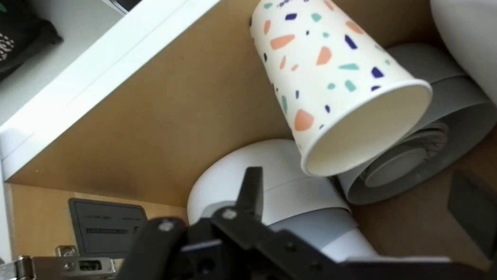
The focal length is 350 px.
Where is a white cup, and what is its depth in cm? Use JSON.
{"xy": [354, 101], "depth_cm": 17.0}
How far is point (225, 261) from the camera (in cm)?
11.5
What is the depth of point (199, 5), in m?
0.221
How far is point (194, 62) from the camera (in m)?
0.248
